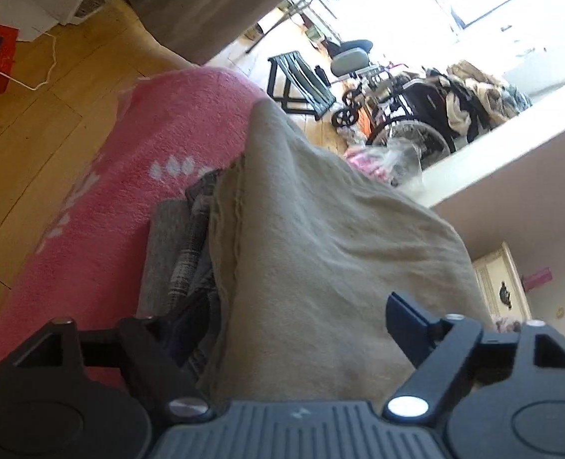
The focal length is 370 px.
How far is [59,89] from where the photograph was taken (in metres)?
0.787

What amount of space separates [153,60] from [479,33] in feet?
8.712

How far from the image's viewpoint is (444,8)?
2.427 metres

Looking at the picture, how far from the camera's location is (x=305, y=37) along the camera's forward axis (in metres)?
2.322

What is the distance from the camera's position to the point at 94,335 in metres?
0.089

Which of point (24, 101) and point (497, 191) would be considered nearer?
point (24, 101)

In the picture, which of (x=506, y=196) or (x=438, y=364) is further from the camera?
(x=506, y=196)

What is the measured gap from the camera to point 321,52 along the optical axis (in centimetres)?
223.8

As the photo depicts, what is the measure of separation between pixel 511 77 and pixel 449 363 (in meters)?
2.664

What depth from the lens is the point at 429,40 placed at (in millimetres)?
2636

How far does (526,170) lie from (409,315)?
1814 millimetres

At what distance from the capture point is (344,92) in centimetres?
210.0

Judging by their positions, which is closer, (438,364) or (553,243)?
(438,364)

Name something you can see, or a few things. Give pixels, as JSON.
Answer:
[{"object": "pink blanket", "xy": [106, 179]}, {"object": "beige cloth", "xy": [321, 259]}]

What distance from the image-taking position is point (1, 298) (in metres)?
0.518

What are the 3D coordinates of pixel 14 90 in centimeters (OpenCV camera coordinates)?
(-64.0, -31.7, 66.9)

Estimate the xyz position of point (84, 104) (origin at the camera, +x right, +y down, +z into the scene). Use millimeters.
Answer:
(-522, -319, 839)

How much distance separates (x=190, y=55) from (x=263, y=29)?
2.835 ft
